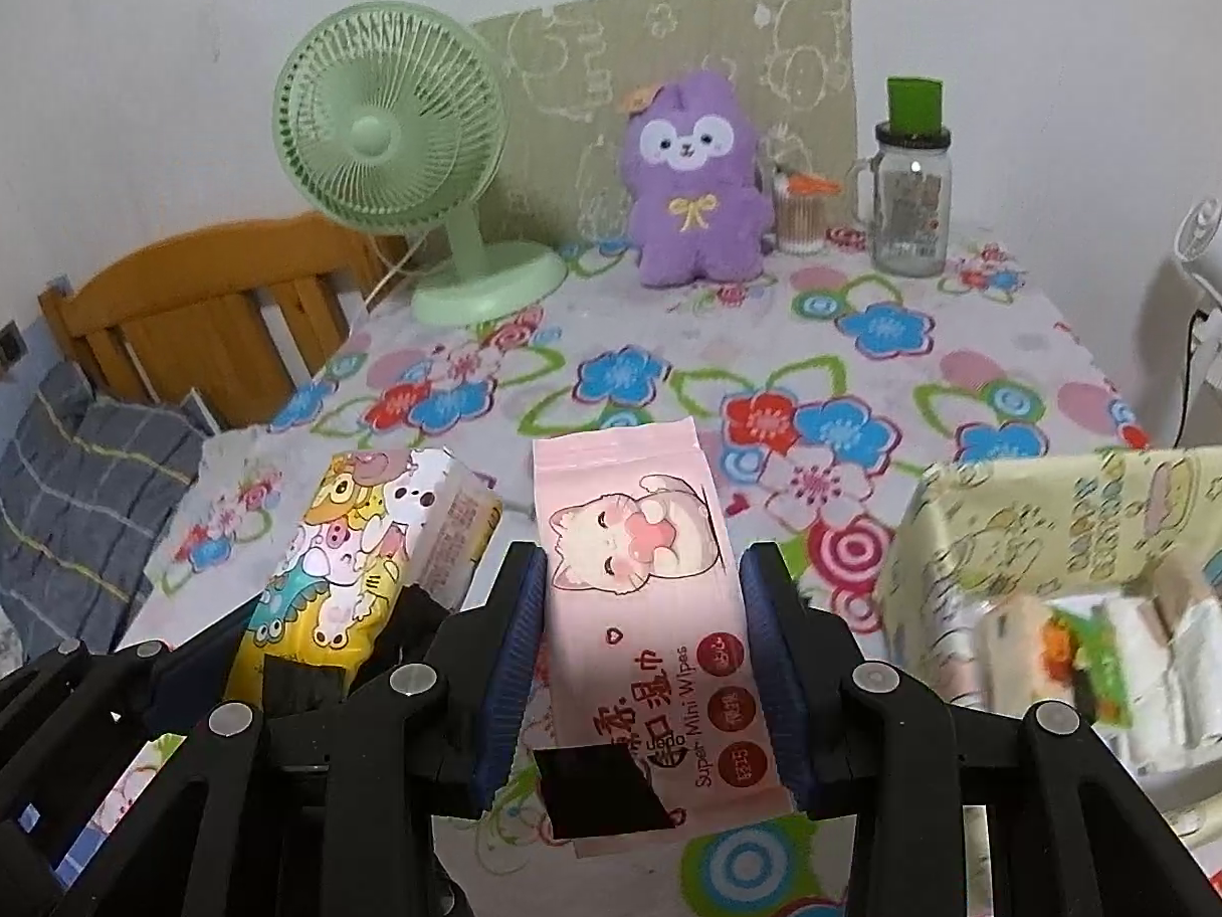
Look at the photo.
Does a 31cm opening suffice to grasp the purple plush toy across its width? -> Yes.
Tell me which of the pink wipes pack and the purple plush toy sits nearer to the lens. -> pink wipes pack
Q: distance between the yellow fabric bin at pixel (970, 531) and the pink wipes pack at pixel (643, 581), in cm? No need to be exact. Leave out the unit. -> 17
